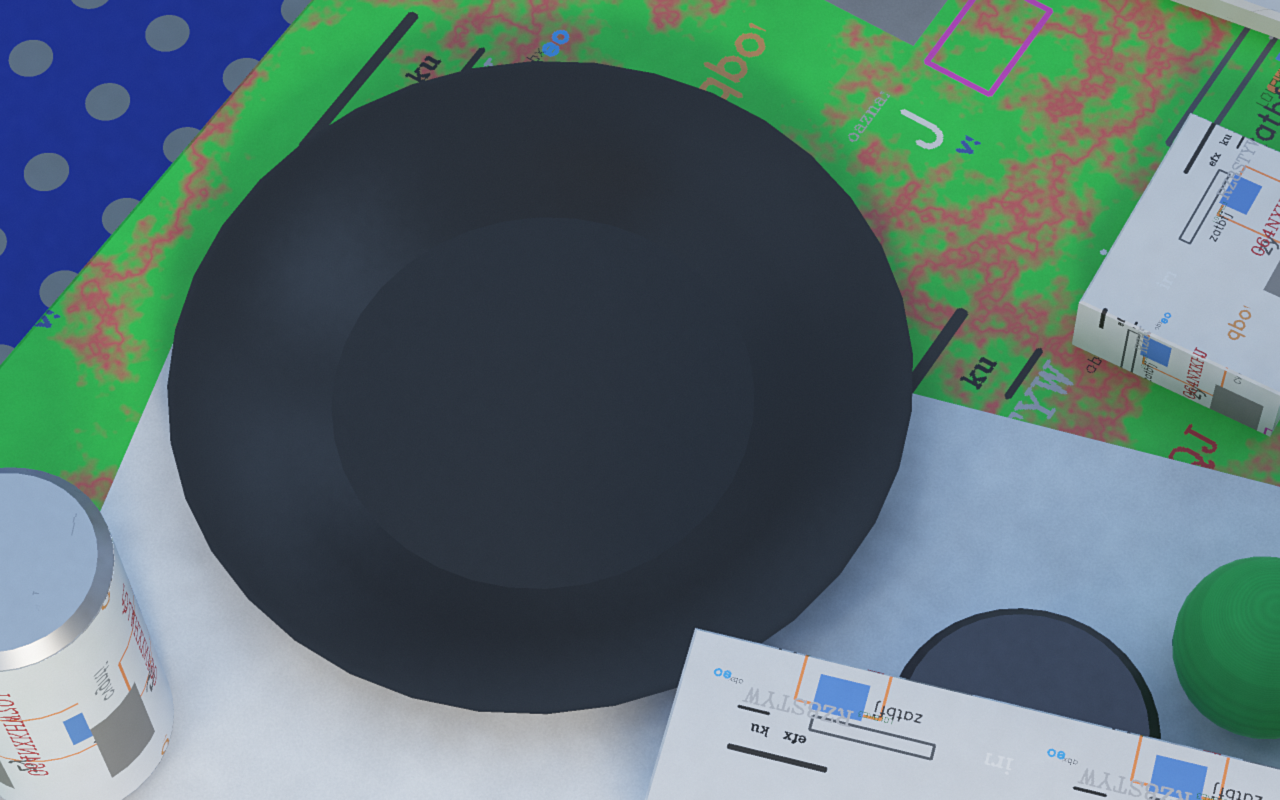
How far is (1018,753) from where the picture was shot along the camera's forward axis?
89.0cm

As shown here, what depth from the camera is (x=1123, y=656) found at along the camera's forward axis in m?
1.028

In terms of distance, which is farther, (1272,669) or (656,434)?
(656,434)

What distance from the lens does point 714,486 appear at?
1.093 m

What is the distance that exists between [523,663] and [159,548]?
0.439 ft

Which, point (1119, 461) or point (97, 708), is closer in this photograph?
point (97, 708)

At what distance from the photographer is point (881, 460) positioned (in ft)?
3.531

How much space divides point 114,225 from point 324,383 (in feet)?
2.636

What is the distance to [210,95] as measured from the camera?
1930 mm

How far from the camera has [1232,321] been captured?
1088 millimetres

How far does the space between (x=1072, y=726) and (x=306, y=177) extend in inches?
14.80

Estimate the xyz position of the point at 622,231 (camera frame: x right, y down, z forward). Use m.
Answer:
(-0.006, -0.059, 1.142)

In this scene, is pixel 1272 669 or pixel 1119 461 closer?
pixel 1272 669

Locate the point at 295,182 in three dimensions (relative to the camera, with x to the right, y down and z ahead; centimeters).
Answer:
(-11.9, -7.5, 113.6)

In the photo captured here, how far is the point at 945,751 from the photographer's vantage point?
89.1 cm

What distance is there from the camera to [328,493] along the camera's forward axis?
1093mm

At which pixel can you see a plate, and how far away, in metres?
(539, 385), 1.114 metres

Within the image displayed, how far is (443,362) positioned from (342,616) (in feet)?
0.347
